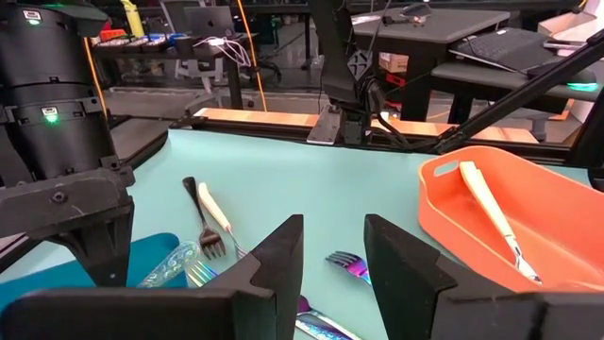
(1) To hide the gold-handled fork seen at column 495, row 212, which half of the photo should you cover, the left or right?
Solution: right
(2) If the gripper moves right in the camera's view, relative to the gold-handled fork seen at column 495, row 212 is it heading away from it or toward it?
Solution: toward it
